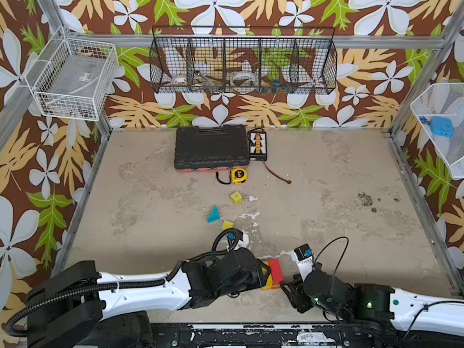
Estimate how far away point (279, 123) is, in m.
1.25
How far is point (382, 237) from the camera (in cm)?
94.3
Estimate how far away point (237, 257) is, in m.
0.62
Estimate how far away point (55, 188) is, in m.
0.91
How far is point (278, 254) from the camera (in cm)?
90.6
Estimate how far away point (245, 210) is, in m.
1.00
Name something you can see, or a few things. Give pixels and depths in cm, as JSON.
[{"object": "olive small cube block", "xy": [237, 198], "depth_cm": 99.5}, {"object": "black battery holder box", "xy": [258, 140], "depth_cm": 117.8}, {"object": "yellow tape measure", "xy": [239, 175], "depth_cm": 105.9}, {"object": "red cable piece", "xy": [272, 173], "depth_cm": 109.3}, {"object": "white wire basket", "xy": [72, 79], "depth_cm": 87.0}, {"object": "blue object in basket", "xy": [440, 126], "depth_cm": 86.9}]
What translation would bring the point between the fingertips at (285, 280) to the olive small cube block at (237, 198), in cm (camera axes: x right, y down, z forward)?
-13.0, -19.9, 18.8
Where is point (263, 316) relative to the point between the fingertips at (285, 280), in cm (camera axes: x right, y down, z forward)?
-6.1, 9.2, -0.5
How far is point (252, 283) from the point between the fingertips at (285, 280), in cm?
14.0
